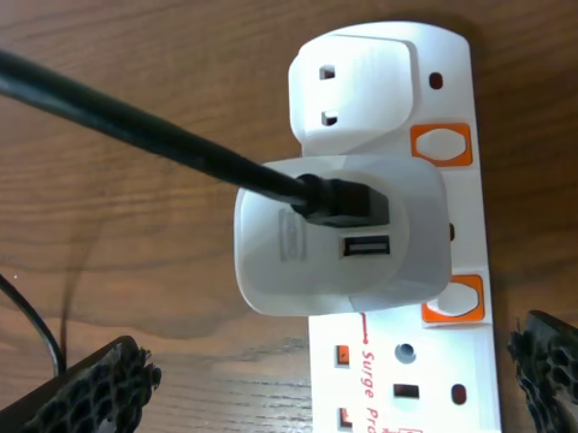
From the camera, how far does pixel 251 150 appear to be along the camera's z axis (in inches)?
7.71

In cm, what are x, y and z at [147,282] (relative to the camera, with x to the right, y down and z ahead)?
(-7.5, 3.5, 21.5)

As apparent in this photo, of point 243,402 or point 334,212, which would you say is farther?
point 243,402

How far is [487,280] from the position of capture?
133mm

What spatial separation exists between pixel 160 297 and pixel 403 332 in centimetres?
13.1

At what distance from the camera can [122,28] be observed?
236 millimetres

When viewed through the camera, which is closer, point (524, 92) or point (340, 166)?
point (340, 166)

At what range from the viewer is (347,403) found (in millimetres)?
143

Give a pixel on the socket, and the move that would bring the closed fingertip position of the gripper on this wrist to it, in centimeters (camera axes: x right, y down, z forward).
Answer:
(418, 373), offset (3.9, 2.1, 3.9)

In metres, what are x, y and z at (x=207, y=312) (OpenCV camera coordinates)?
(-0.040, 0.048, 0.199)

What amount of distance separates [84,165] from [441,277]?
215 millimetres

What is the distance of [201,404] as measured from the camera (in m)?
0.197

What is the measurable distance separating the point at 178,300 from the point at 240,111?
10.2 centimetres

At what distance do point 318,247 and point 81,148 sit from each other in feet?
0.620

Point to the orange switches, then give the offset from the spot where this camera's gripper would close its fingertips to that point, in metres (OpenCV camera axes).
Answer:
(441,142), offset (0.049, -0.061, 0.043)

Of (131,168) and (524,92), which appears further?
(131,168)

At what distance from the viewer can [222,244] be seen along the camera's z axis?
0.198m

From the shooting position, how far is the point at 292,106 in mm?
154

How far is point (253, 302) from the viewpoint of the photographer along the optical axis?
127 millimetres

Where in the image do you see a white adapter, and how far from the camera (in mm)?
(338, 235), 115 mm
